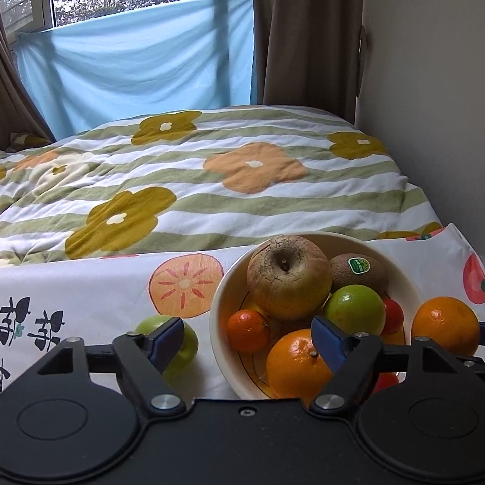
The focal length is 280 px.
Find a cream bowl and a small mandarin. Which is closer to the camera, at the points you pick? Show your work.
Cream bowl: at (407, 284), depth ~ 24.5 cm
Small mandarin: at (248, 330), depth ~ 21.3 cm
Compare the depths: 21.3 < 24.5
Answer: small mandarin
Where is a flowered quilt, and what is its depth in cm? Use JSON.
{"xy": [215, 179], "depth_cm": 72.9}
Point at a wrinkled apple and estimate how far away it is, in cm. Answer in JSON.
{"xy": [288, 276], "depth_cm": 21.3}
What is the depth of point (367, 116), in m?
1.123
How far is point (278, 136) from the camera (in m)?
0.901
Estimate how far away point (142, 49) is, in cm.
103.5
